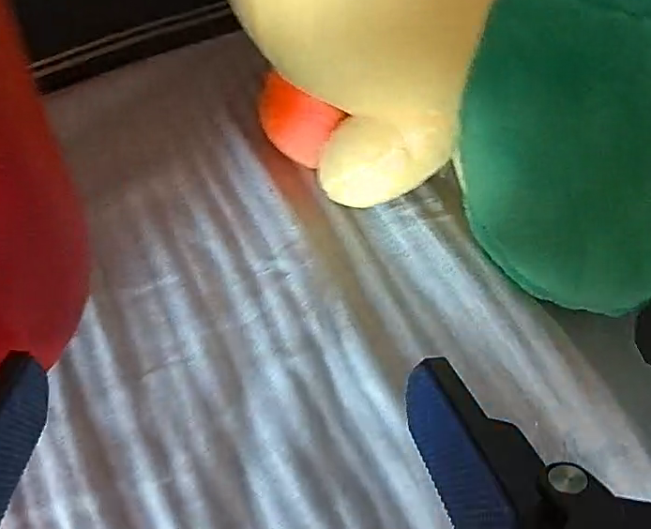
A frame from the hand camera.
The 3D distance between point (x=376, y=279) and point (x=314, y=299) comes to 19 mm.
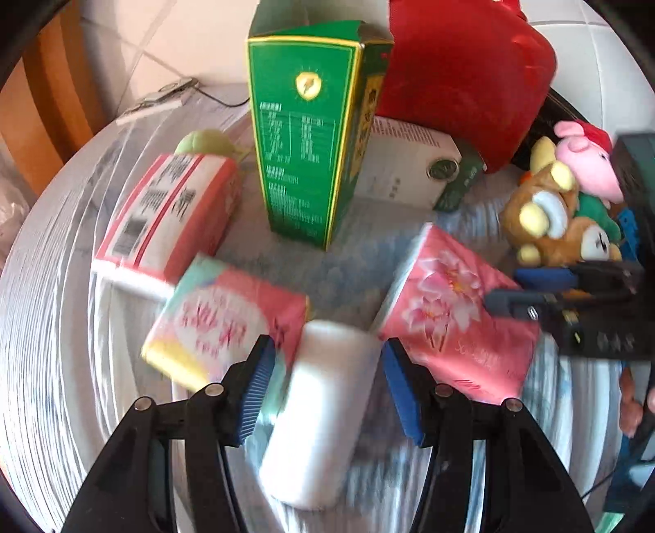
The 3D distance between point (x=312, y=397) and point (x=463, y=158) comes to 221 mm.
